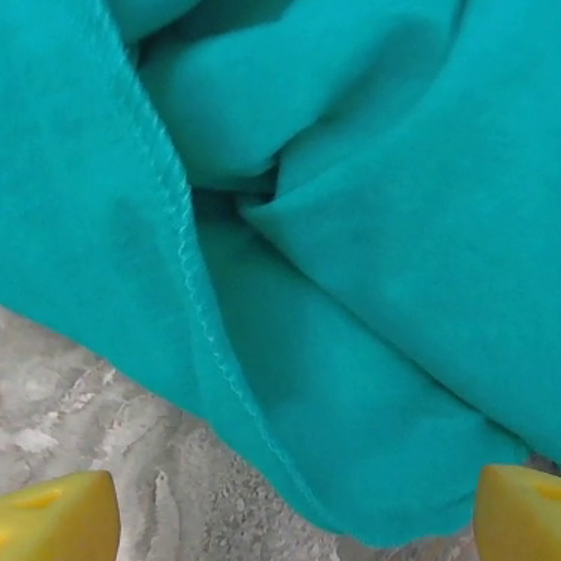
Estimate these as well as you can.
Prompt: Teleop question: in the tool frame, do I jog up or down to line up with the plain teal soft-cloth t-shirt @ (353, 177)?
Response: up

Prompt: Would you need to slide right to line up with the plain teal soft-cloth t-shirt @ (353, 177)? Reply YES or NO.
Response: YES

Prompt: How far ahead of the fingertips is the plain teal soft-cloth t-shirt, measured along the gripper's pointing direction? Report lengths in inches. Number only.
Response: 2.8

